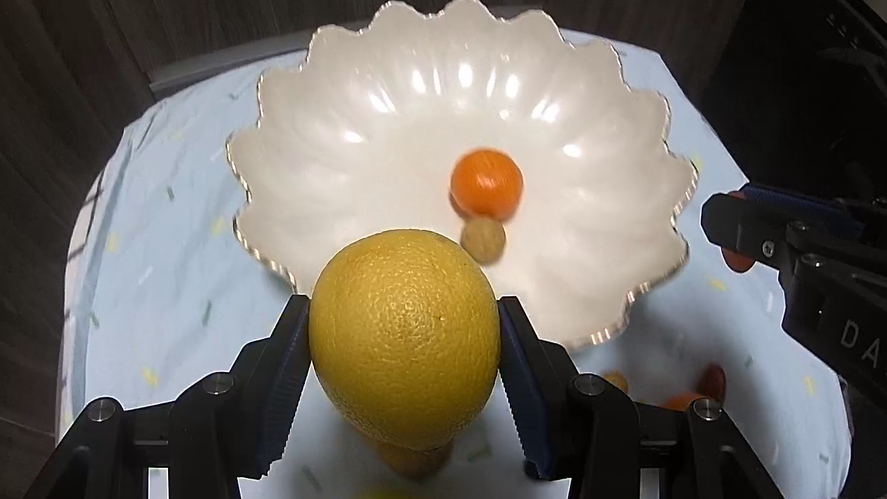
How far is the white scalloped bowl seen at <360, 134> away from the big yellow citrus seen at <402, 306> in metres? Use a full sentence. The segment joining the white scalloped bowl seen at <360, 134> and the big yellow citrus seen at <402, 306> has a length of 0.227 metres.
need width of the tangerine seen at <484, 183>
Measure in metres. Use a full sentence. The physical width of the tangerine seen at <484, 183> comes out to 0.044 metres.
